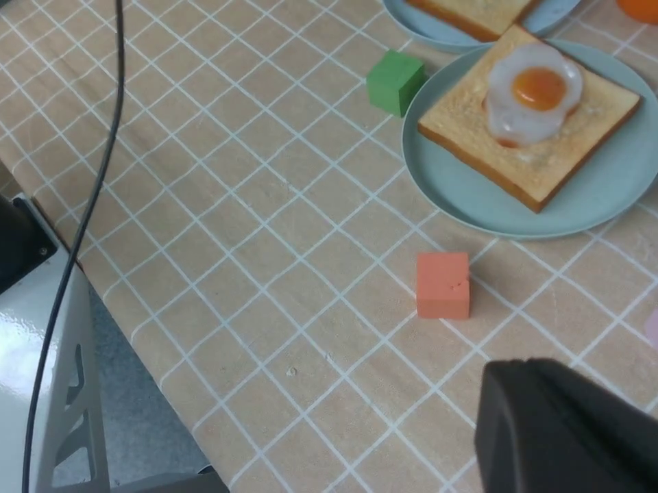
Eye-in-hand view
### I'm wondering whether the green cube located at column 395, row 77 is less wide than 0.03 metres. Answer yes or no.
no

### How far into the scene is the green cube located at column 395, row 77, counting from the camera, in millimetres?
Depth: 516 millimetres.

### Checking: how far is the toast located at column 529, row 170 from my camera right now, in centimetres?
Approximately 46.0 centimetres.

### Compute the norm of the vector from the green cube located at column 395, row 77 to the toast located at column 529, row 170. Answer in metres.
About 0.134 metres, straight-line.

